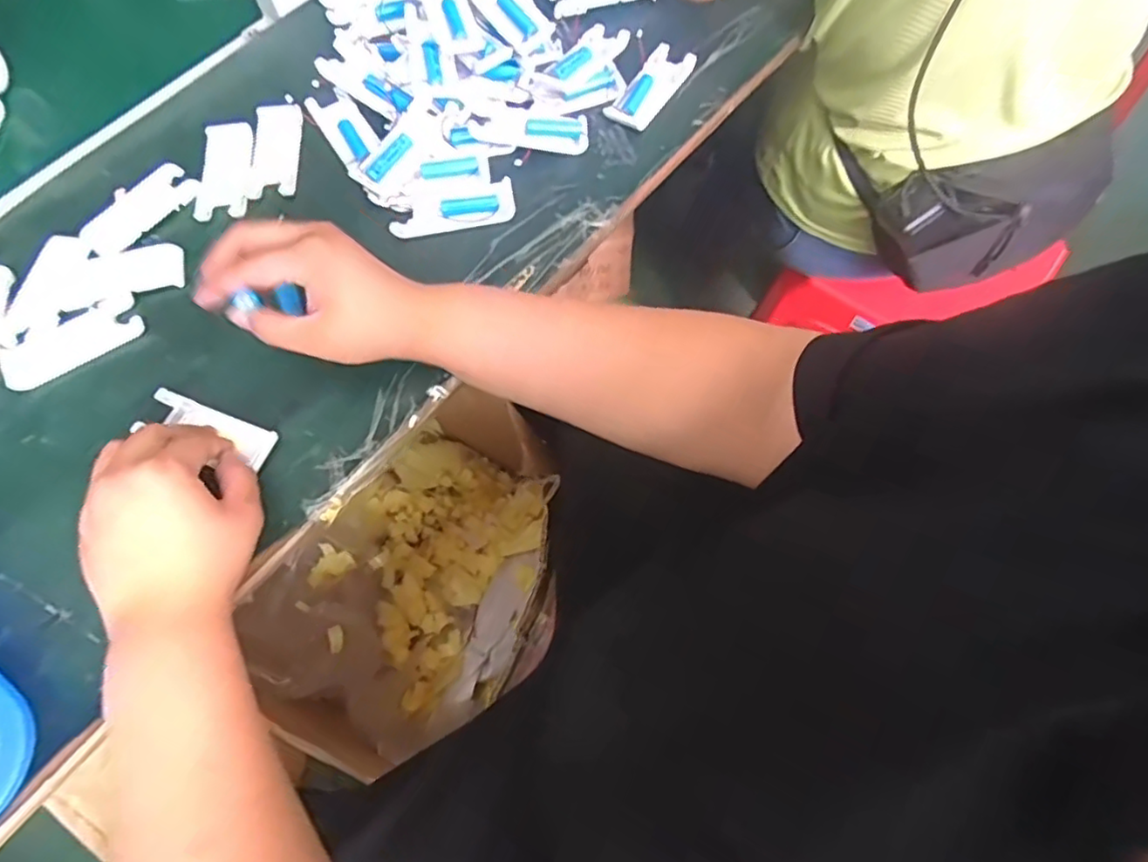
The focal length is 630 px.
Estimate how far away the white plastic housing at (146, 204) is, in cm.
53.7
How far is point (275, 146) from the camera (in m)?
0.558
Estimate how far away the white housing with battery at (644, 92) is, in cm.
57.8
